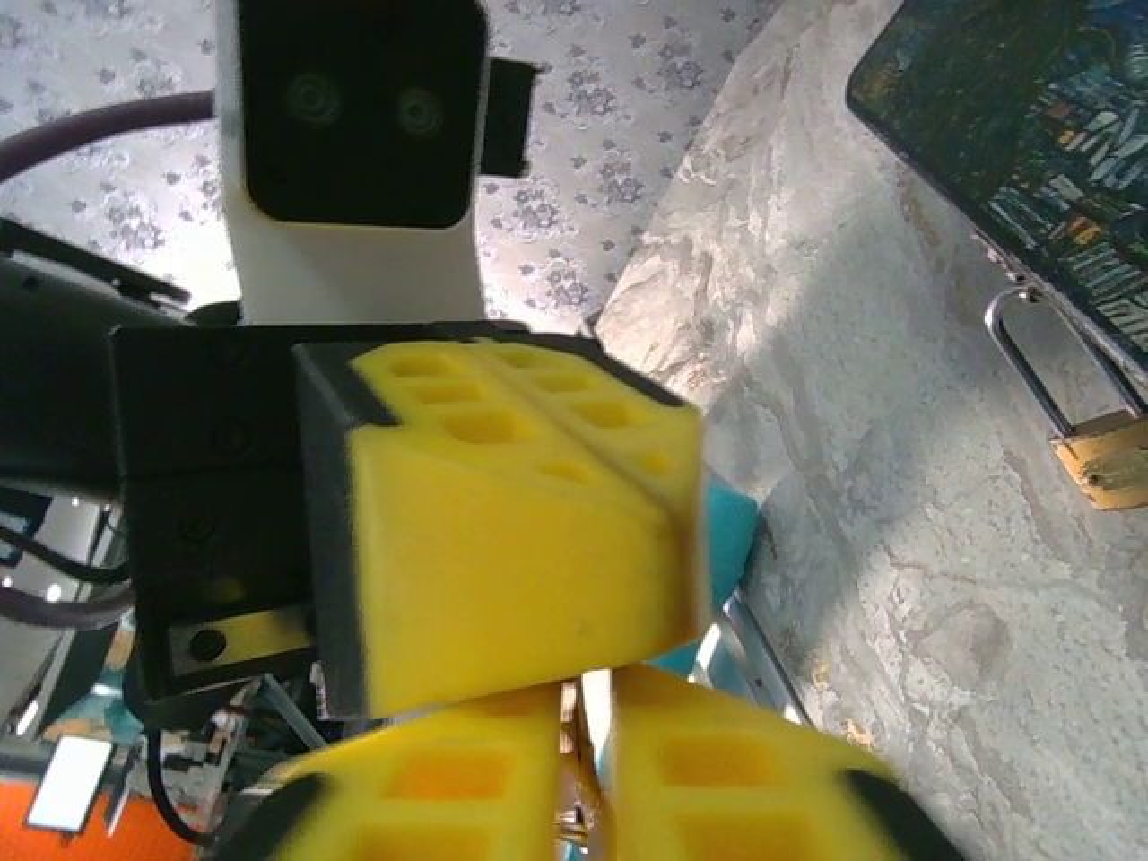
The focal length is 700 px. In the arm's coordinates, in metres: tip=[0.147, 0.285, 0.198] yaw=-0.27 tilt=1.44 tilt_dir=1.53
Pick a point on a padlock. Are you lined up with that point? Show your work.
Padlock: pixel (1102, 449)
Where the gripper would land, going straight down: (584, 696)
Error right in the image ≈ 0.035 m
Error up in the image ≈ 0.099 m
Image right, in the arm's axes = (cos(yaw), sin(yaw)) = (cos(-0.27), sin(-0.27)) = (0.964, -0.267)
Image up, in the arm's axes = (-sin(yaw), cos(yaw)) = (0.267, 0.964)
Move = error right · image right + error up · image up = 0.035 · (0.964, -0.267) + 0.099 · (0.267, 0.964) = (0.060, 0.086) m
Target = tip + move = (0.147, 0.285) + (0.060, 0.086) = (0.207, 0.371) m
Distance to move = √(0.060² + 0.086²) = 0.105 m
Lined up (within 0.02 m)? 0.105 ≥ 0.02, so no
